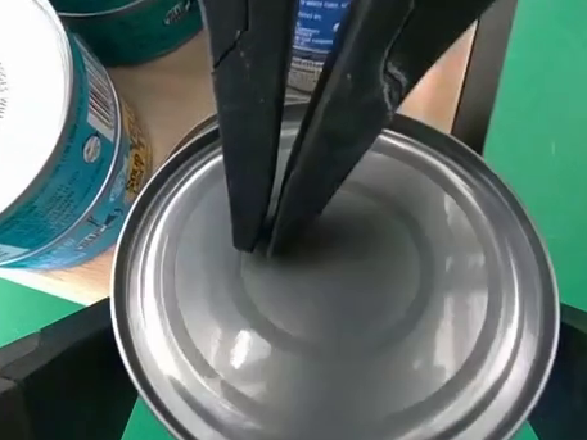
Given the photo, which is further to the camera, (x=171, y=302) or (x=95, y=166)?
(x=95, y=166)

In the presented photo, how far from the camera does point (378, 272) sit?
3.17 inches

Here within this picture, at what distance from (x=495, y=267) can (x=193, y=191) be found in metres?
0.06

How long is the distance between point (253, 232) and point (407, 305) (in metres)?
0.03

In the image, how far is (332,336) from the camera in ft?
0.25

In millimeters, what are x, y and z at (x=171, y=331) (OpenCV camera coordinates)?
(-23, 21, 76)

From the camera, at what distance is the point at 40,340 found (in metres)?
0.07

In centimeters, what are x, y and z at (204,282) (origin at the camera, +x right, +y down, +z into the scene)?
(-1.7, 1.2, 8.1)

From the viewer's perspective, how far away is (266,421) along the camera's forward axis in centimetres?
7.0

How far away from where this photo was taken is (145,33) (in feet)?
0.51

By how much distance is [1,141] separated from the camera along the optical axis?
105 millimetres

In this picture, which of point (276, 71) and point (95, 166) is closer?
point (276, 71)

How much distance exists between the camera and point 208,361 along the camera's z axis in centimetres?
7.4

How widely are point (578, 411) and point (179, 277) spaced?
0.255 feet

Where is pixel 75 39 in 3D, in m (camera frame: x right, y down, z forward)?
(-0.063, -0.052, 0.117)

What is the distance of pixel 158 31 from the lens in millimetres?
159

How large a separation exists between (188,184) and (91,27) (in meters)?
0.10

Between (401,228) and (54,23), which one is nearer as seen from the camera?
(401,228)

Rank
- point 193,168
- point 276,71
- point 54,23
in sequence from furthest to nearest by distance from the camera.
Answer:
1. point 54,23
2. point 193,168
3. point 276,71

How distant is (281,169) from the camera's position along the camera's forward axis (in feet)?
0.29

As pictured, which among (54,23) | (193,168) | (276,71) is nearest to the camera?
(276,71)

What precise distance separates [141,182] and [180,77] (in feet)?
0.16

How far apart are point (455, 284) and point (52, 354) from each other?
2.79 inches
